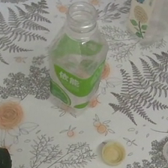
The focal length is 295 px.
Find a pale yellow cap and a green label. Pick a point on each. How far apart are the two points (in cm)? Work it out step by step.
Pale yellow cap: pixel (112, 153), depth ≈ 38.7 cm
Green label: pixel (80, 82), depth ≈ 33.0 cm
Offset in the image plane ≈ 9.5 cm
Depth offset = 38.7 − 33.0 = 5.7 cm
Straight-line distance = √(offset in the image plane² + depth offset²) = √(9.5² + 5.7²) = 11.1 cm
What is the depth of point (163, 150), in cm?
39.6
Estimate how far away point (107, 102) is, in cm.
42.1
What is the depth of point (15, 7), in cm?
48.3
